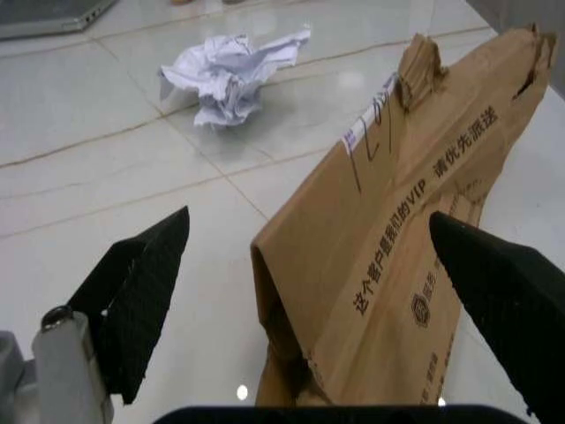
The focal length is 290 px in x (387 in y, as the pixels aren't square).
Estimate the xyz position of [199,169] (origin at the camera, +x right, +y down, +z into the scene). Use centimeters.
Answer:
(-7.9, -3.3, 28.4)

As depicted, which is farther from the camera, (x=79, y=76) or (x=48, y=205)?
(x=79, y=76)

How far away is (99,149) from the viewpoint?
0.320m

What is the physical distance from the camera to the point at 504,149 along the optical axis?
0.607 feet

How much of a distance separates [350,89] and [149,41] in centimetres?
35.3

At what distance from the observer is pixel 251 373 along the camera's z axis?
0.566 feet

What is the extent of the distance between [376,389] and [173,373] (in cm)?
12.1

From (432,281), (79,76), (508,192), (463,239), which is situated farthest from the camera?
(79,76)

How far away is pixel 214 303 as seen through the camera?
0.660ft

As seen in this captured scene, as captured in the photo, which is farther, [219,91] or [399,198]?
[219,91]

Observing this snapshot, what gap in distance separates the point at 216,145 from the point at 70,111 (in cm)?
22.7

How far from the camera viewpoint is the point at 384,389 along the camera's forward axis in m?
0.132

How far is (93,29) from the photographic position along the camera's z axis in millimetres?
543

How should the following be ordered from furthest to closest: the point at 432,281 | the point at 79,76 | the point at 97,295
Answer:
the point at 79,76
the point at 432,281
the point at 97,295

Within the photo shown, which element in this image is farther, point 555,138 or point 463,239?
point 555,138

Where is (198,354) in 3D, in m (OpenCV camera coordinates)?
(-0.052, 0.067, 0.183)

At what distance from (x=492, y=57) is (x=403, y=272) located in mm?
118

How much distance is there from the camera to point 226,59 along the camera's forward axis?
329 mm

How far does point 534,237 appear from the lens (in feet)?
0.663

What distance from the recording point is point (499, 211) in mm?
218

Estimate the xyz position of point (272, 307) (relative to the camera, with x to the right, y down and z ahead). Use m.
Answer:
(-0.003, 0.031, 0.127)

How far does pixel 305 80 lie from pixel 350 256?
251 mm

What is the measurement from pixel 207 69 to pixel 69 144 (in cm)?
17.5
